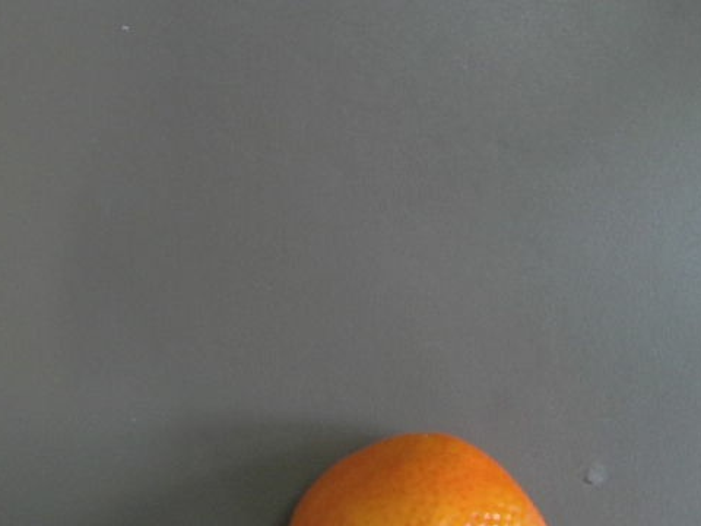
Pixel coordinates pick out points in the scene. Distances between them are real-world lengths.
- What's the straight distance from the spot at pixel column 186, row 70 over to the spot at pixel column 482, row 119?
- 9.4 cm
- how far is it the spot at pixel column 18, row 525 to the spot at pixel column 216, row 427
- 6.6 cm
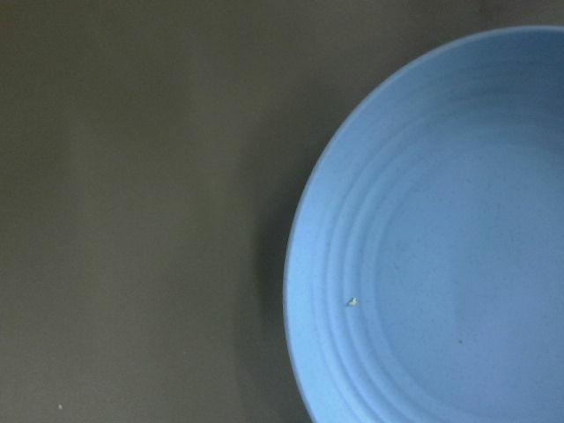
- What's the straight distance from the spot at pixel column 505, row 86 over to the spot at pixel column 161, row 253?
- 18.1 cm
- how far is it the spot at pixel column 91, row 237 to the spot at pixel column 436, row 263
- 16.5 cm
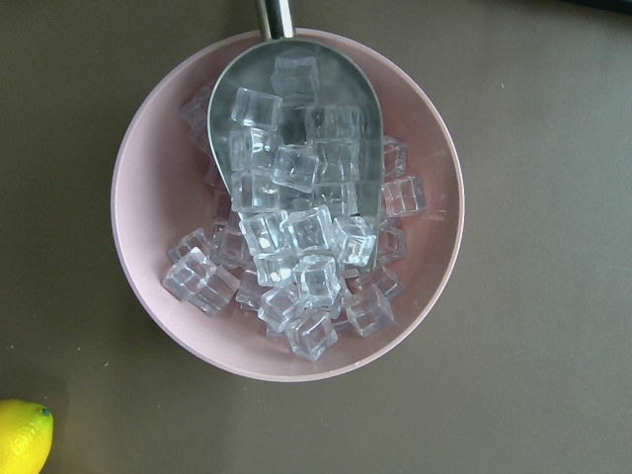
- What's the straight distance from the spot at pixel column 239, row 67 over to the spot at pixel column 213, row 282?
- 13.0 cm
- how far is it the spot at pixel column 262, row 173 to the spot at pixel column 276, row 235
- 3.7 cm
